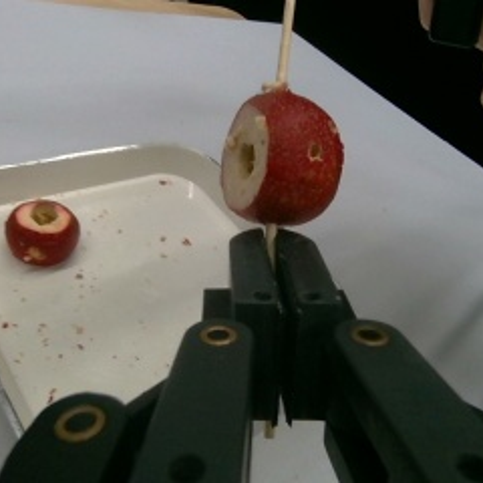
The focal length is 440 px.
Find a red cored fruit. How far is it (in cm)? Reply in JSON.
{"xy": [41, 226], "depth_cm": 18.0}
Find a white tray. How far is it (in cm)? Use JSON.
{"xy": [79, 323], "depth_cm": 17.3}
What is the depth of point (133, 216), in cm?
22.6
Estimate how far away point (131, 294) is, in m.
0.191
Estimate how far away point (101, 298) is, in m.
0.184
